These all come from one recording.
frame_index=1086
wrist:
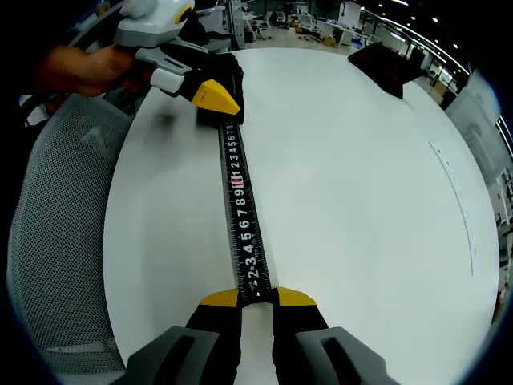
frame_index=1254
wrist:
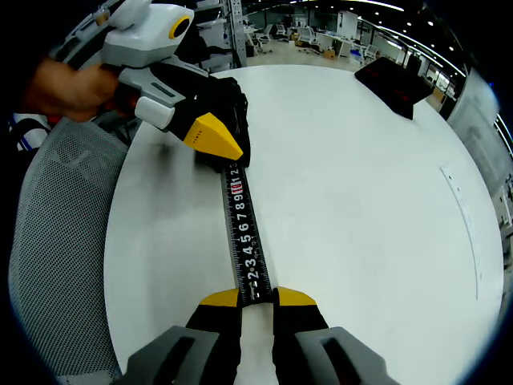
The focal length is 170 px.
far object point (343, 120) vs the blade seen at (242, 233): Point (343, 120).
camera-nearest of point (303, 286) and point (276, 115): Point (303, 286).
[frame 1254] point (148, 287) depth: 13 centimetres.
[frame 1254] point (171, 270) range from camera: 14 centimetres.
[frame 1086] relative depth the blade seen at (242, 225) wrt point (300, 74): -12 centimetres.
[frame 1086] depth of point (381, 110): 20 centimetres.
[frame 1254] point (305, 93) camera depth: 27 centimetres.
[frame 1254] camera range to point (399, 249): 13 centimetres.
